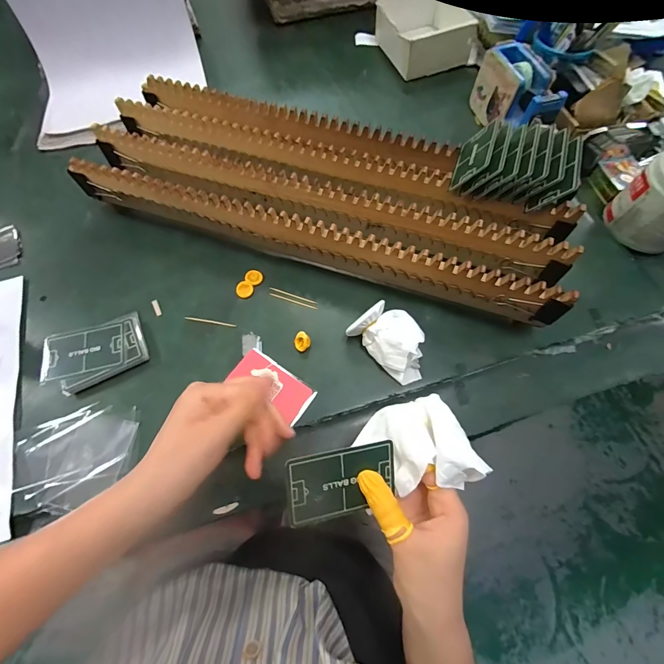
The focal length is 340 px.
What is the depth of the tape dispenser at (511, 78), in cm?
49.4
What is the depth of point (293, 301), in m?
0.416
